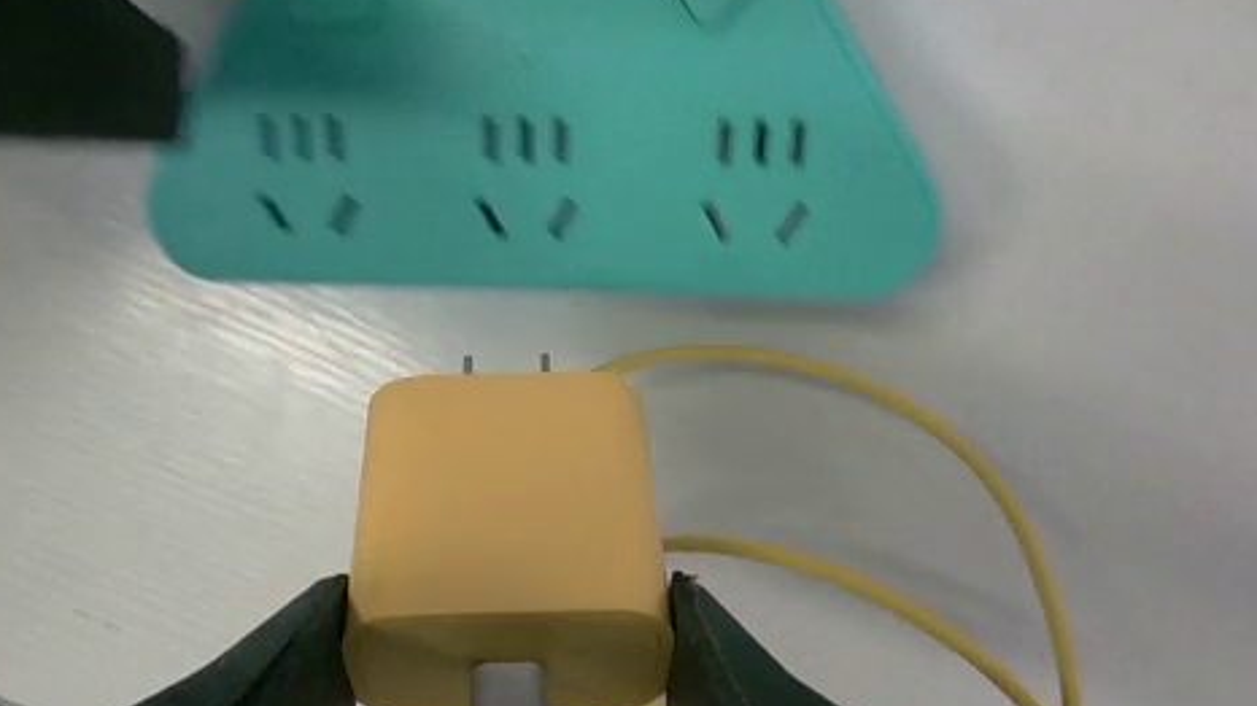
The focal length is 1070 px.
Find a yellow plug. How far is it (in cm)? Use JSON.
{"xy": [505, 548], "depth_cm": 13.6}
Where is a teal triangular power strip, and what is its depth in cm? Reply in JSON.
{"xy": [565, 68], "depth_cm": 18.5}
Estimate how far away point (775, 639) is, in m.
0.249
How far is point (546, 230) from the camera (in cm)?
19.8
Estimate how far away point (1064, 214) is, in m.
0.217
